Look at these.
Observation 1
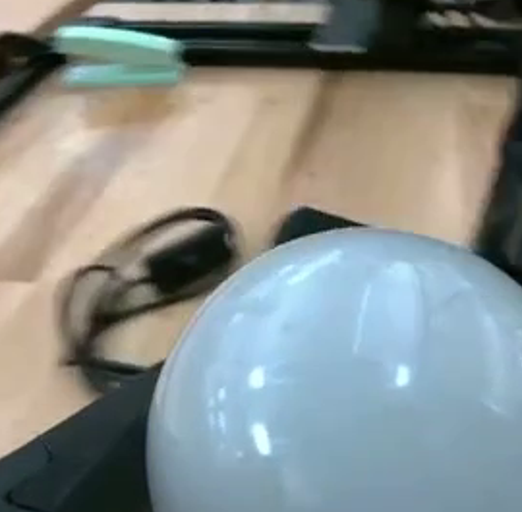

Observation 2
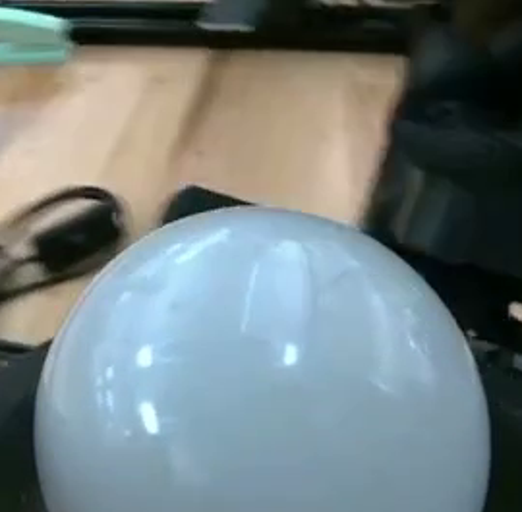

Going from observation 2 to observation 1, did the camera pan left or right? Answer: left
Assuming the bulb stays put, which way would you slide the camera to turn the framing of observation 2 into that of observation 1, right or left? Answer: left
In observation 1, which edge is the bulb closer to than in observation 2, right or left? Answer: right
